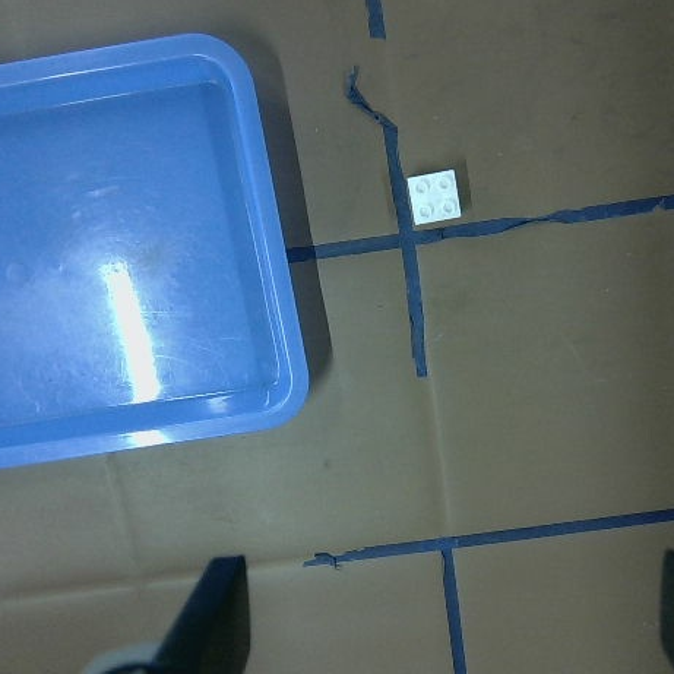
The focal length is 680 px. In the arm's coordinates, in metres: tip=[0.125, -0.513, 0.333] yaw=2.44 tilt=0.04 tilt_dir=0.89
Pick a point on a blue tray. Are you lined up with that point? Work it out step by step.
Blue tray: at (113, 312)
Spot straight below the gripper: (417, 331)
Gap right in the image ≈ -0.220 m
Gap up in the image ≈ 0.020 m
Image right, in the arm's axes = (cos(yaw), sin(yaw)) = (cos(2.44), sin(2.44)) = (-0.764, 0.645)
Image up, in the arm's axes = (-sin(yaw), cos(yaw)) = (-0.645, -0.764)
Move = gap right × image right + gap up × image up = -0.220 × (-0.764, 0.645) + 0.020 × (-0.645, -0.764) = (0.155, -0.157) m
Target = tip + move = (0.125, -0.513) + (0.155, -0.157) = (0.280, -0.670) m
Distance to move = √(0.155² + (-0.157)²) = 0.221 m
Lined up (within 0.02 m)? 0.221 ≥ 0.02, so no
